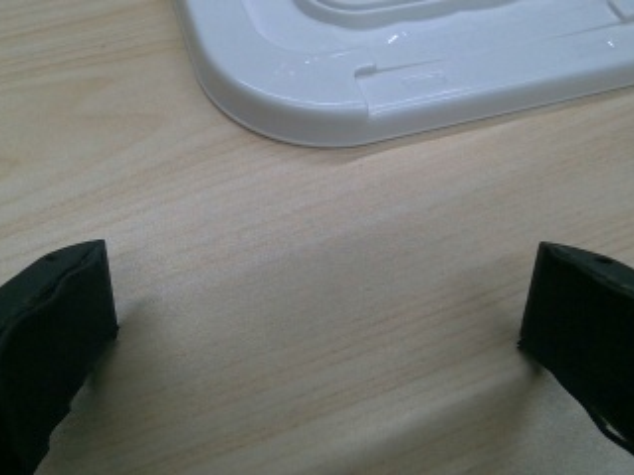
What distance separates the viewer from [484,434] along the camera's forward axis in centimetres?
9.2

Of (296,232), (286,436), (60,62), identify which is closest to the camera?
(286,436)

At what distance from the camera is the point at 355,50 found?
12.3cm

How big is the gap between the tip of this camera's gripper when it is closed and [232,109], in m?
0.05

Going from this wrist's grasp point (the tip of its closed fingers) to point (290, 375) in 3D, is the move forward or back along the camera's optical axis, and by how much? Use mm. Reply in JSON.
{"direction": "back", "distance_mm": 20}

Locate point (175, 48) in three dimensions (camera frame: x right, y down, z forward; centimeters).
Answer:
(-4.6, -6.1, 13.5)

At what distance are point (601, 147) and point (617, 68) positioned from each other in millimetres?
25

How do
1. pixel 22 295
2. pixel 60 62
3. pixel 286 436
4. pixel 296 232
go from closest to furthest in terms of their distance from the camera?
pixel 22 295, pixel 286 436, pixel 296 232, pixel 60 62

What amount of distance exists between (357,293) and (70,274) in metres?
0.06

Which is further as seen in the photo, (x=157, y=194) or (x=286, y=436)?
(x=157, y=194)

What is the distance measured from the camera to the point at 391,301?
103 millimetres

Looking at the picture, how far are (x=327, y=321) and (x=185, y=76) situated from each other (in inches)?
3.44

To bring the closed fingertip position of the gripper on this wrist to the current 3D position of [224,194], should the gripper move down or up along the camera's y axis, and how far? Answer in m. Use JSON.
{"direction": "up", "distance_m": 0.019}

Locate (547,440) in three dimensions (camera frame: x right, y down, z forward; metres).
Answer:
(0.047, 0.042, 0.092)

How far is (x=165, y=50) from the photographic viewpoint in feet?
0.44

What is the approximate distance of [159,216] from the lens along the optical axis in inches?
4.29

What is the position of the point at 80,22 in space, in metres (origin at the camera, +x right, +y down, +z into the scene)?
(-0.080, -0.073, 0.139)

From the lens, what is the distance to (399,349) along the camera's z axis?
9.8cm

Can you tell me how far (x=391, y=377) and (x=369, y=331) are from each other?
0.035 feet

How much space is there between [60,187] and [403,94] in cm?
9.6

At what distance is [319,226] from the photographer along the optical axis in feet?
0.36

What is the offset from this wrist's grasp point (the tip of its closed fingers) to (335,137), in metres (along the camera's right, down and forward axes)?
(0.005, -0.035, 0.004)

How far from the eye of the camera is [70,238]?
0.343 ft

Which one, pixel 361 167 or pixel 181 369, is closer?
pixel 181 369

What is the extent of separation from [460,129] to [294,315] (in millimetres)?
73

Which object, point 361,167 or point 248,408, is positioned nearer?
point 248,408

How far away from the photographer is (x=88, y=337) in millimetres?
75
